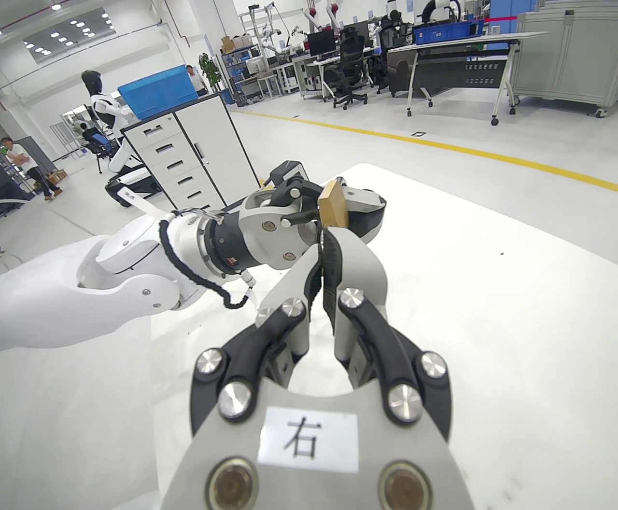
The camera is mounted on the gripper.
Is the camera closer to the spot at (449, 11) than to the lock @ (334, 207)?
no

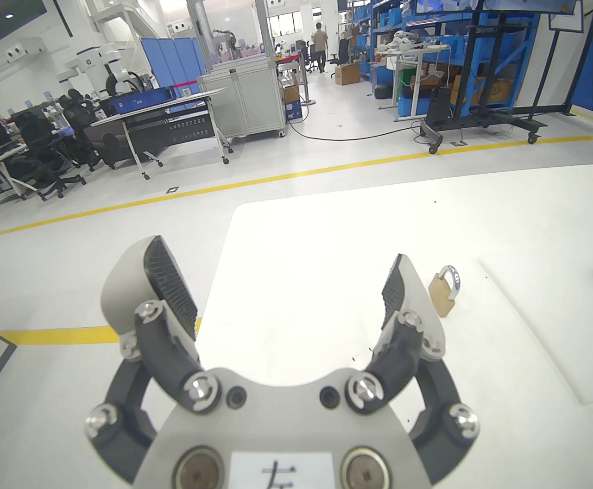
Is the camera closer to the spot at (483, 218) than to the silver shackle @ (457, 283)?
no

